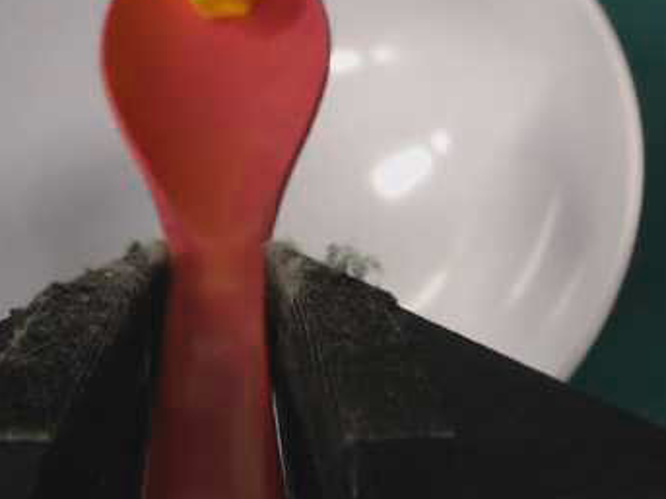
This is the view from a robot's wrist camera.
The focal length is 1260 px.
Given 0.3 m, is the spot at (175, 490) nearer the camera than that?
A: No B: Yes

B

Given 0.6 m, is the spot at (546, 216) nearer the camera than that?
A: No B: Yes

B

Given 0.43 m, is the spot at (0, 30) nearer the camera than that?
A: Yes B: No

A

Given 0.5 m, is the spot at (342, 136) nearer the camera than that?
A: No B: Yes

B

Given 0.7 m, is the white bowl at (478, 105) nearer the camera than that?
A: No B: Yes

B

